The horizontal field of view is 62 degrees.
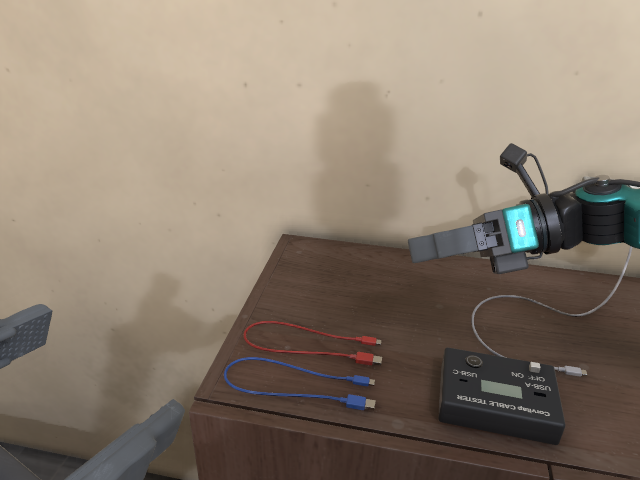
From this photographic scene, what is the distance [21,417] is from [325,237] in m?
1.058

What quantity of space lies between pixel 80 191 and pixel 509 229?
0.802 metres

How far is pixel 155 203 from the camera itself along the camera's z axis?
0.997m

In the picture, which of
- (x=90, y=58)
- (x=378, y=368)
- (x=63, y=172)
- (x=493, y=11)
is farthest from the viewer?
(x=63, y=172)

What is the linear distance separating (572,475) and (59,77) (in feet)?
3.105

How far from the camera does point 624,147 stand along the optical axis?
778 millimetres

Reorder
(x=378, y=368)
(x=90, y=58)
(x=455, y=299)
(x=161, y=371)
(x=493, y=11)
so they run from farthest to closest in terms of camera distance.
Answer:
(x=161, y=371)
(x=90, y=58)
(x=455, y=299)
(x=493, y=11)
(x=378, y=368)

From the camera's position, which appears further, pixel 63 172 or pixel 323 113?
pixel 63 172

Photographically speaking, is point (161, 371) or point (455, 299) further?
point (161, 371)

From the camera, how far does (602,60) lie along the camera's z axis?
728mm

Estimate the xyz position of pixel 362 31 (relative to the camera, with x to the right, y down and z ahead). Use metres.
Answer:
(0.062, -0.302, 0.772)

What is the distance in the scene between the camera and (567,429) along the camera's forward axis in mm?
600

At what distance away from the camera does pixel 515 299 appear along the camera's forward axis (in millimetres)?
810

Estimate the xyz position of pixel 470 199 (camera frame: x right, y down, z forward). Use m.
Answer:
(0.245, -0.066, 0.866)

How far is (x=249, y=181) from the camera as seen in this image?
0.933 metres

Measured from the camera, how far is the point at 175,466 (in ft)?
4.595

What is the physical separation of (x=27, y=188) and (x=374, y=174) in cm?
68.1

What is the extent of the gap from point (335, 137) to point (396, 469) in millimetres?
503

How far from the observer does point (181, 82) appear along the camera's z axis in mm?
868

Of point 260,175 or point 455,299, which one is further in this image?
point 260,175

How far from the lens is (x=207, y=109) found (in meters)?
0.882

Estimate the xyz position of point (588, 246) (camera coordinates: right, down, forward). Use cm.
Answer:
(43.6, 1.1, 86.5)

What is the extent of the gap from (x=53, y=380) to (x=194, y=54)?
92.9 cm
